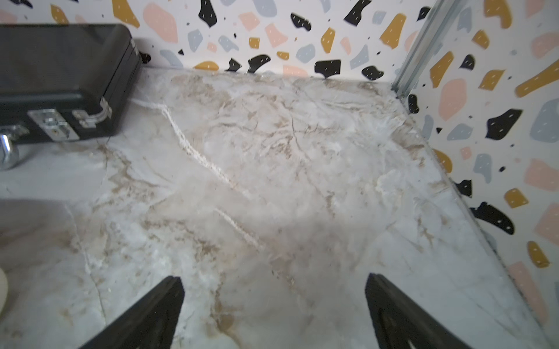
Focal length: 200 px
**Please report the left/right offset of the black briefcase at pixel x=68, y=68 from the gripper. Give it in cm. No need to be exact.**
Left: 26 centimeters

**How far ahead of the fingertips is the black briefcase, measured along the gripper's pointing direction? Give it in cm. No need to be exact.**
21 centimeters

